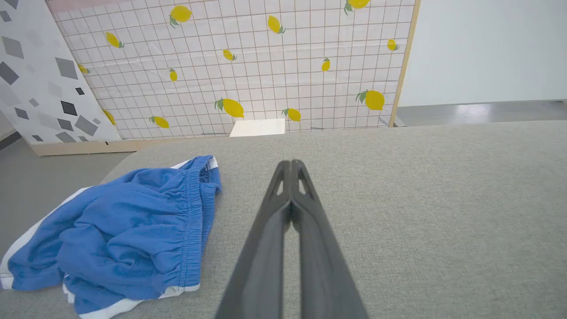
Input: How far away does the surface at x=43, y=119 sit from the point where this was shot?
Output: 0.958 m.
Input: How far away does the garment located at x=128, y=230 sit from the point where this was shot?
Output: 0.200 m.
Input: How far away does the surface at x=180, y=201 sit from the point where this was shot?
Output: 0.248 m.
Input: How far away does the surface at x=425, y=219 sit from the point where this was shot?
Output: 0.238 m.
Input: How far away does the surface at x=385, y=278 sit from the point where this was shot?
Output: 0.194 m.
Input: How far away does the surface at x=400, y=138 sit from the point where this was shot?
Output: 0.383 m.
